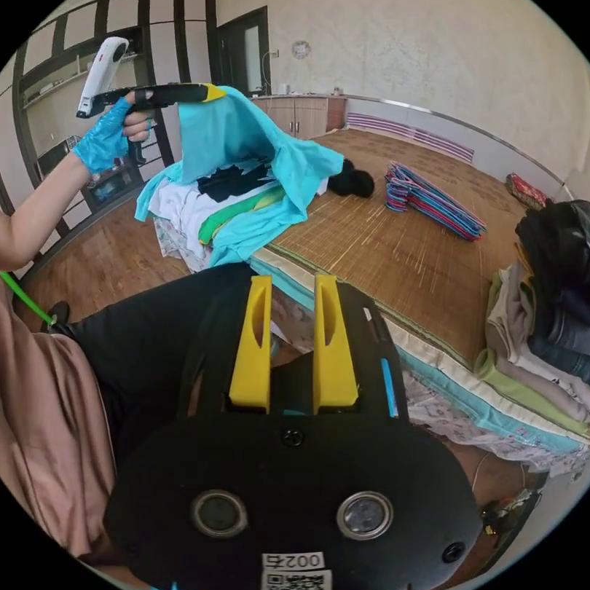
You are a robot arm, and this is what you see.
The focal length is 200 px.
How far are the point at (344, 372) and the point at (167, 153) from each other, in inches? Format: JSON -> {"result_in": 149.8}
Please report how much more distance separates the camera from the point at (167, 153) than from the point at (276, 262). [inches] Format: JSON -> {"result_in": 74.0}
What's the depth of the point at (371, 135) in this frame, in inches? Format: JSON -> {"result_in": 64.3}
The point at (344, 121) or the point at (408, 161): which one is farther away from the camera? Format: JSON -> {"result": "point at (344, 121)"}
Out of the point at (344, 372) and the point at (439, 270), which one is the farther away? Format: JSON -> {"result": "point at (439, 270)"}
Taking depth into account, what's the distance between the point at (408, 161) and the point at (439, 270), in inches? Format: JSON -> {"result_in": 45.9}
